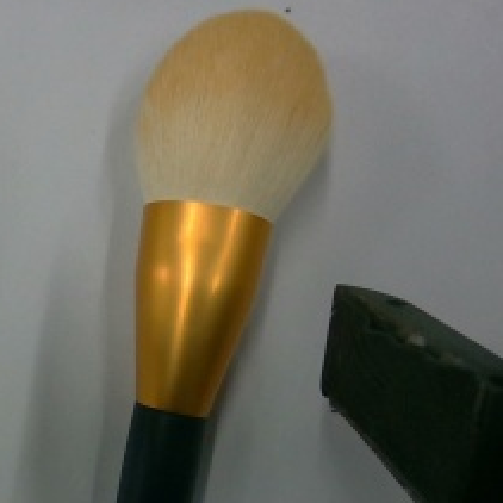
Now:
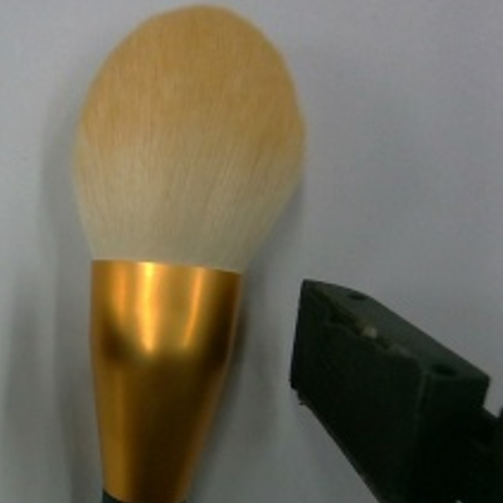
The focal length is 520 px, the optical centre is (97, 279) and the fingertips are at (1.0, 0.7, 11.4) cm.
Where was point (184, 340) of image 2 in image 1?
[217, 271]
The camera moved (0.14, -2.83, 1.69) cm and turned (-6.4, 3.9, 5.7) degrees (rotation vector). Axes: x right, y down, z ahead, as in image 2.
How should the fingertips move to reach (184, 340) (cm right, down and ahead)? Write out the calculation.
Match in image 1: (217, 271)
Lens distortion: small
With the camera's turn undone = (217, 271) rotated by (6.4, -3.9, -5.7) degrees = (177, 203)
Shift in y = 203 − 340 = -137 px
Pixels from centre = 203 − 279 = -76 px
Depth = (focal length × move down − pixels from centre × move ahead) ÷ shift = (520 × (-2.83) − (-76) × 1.69) ÷ (-137) = (-1471.6 − (-128.44)) ÷ (-137) = -1343.16 ÷ (-137) = 9.8 cm
Right of the camera = (x − centre x) × depth ÷ focal length = (184 − 97) × 9.8 ÷ 520 = 1.6 cm
Down from the camera = (y − centre y) × depth ÷ focal length = (340 − 279) × 9.8 ÷ 520 = 1.1 cm
Offset = (right, down, depth) − fingertips = (1.6, 1.1, 9.8) − (1.0, 0.7, 11.4) = (0.6, 0.4, -1.6) cm
Is that point where the fingertips would close? yes
